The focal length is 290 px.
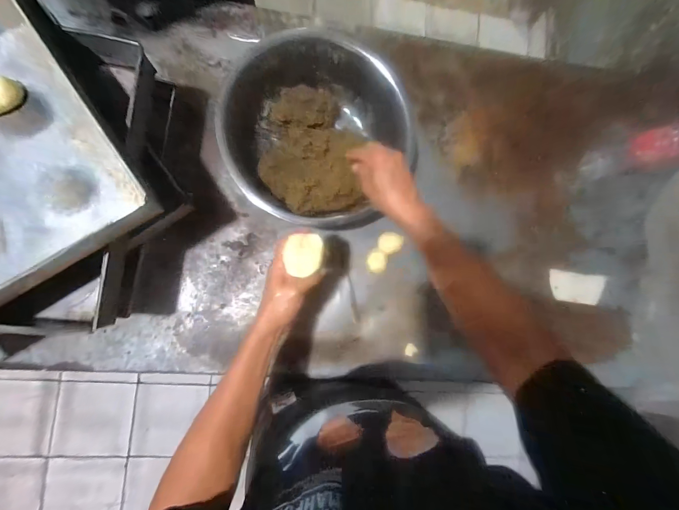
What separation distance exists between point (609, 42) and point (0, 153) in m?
1.983

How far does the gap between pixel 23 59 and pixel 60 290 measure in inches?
13.97

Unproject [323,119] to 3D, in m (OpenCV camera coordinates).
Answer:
(-0.033, -0.289, 0.613)

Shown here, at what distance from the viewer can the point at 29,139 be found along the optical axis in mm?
422

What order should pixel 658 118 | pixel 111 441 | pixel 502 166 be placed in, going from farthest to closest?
1. pixel 111 441
2. pixel 658 118
3. pixel 502 166

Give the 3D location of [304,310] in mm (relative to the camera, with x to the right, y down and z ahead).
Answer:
(-83, 131, 682)

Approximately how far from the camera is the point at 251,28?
0.659m

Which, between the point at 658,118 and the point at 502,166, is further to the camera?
the point at 658,118

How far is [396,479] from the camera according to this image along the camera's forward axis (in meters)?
0.295

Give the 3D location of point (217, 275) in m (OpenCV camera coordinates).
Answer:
(-0.261, 0.043, 0.615)

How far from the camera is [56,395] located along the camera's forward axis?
48.31 inches

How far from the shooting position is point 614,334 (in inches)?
27.39

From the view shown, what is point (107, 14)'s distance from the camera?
0.623m

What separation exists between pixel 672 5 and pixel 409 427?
5.368ft

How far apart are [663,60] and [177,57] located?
5.157 ft

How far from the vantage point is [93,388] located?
124.4cm

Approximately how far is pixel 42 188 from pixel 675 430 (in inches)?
61.03

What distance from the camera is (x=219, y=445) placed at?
353 mm

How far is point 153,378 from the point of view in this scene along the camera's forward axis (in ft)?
4.198

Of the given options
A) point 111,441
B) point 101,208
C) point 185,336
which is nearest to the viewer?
point 101,208

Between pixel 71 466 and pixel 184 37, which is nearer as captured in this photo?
pixel 184 37

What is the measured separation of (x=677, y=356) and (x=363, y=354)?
2.893 feet
